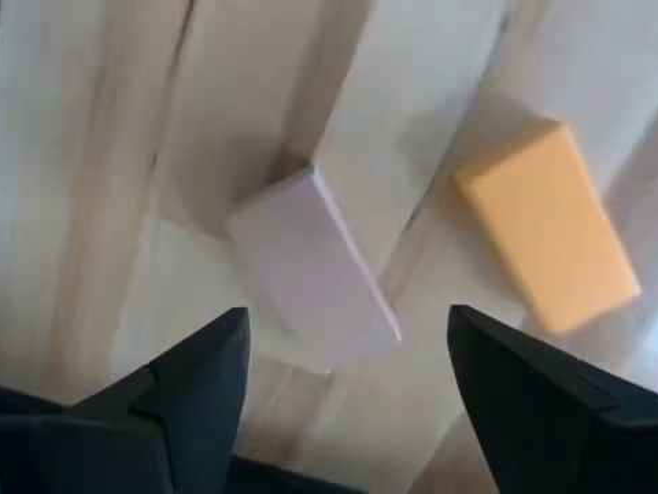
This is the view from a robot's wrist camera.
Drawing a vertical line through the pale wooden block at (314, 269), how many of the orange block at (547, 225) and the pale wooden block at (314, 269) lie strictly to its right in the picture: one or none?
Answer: One.
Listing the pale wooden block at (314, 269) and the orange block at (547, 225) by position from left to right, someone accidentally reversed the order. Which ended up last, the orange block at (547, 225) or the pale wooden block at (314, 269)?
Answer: The pale wooden block.
